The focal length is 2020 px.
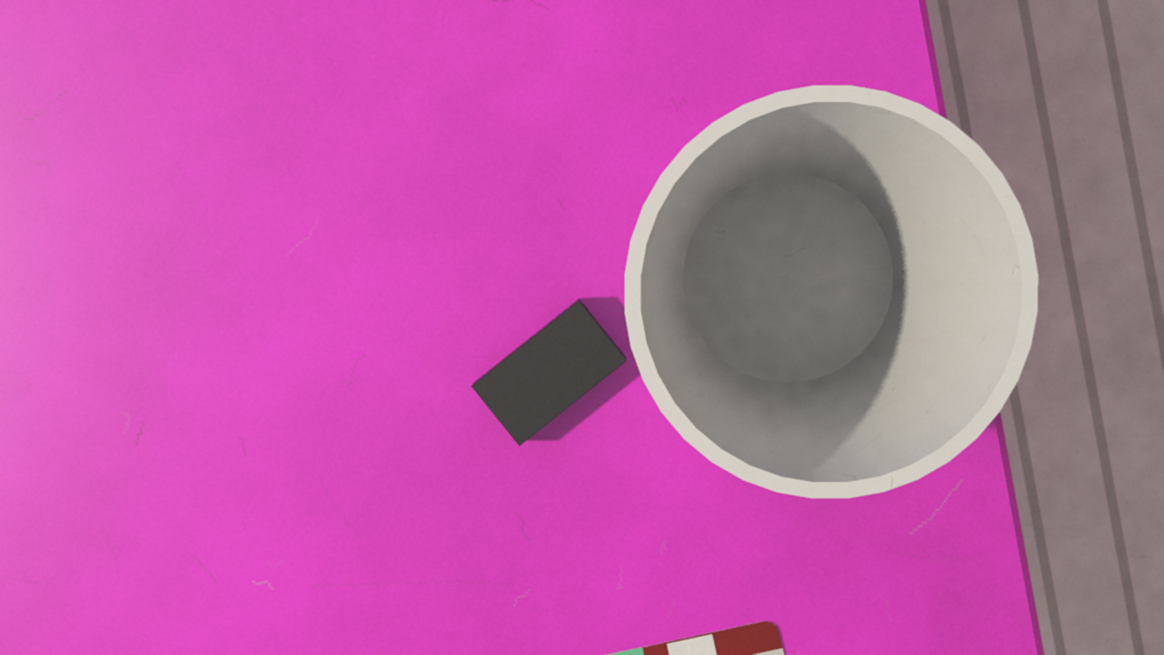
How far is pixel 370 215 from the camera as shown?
1.526 ft

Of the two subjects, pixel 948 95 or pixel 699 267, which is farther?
pixel 948 95

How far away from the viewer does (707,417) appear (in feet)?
1.294

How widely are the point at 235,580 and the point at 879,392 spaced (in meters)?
0.156

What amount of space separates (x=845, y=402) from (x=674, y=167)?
3.34 inches

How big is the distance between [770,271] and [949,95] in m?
0.673

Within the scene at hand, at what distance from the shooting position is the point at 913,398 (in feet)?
1.349

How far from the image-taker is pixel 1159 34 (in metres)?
1.102

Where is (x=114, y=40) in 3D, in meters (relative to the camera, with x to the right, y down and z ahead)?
(-0.107, -0.066, 0.463)

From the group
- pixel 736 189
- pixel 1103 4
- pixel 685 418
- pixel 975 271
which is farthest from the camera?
pixel 1103 4

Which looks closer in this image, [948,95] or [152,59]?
[152,59]

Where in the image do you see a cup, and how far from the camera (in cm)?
[830,291], 46.1 cm

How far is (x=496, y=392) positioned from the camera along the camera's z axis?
455 mm

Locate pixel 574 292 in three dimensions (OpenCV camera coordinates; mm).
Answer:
(-2, -8, 466)

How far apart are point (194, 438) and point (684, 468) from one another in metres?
0.114

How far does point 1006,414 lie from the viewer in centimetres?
111.4

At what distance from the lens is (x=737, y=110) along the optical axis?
0.374m

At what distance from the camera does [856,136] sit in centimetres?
40.5
